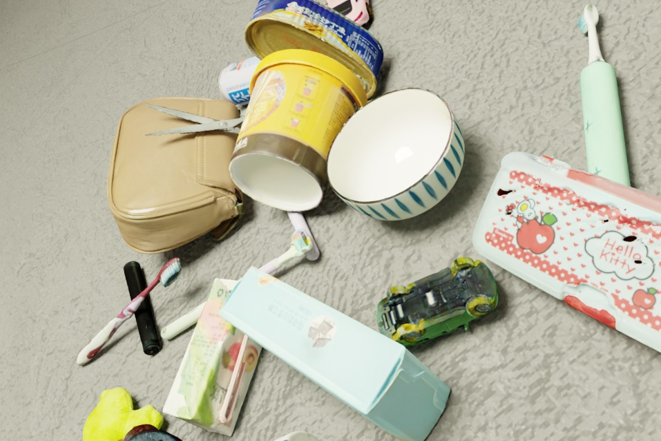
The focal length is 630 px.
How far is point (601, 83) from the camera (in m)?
0.471
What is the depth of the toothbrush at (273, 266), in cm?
60.5
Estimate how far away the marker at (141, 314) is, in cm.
68.2
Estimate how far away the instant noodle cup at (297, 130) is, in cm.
60.5
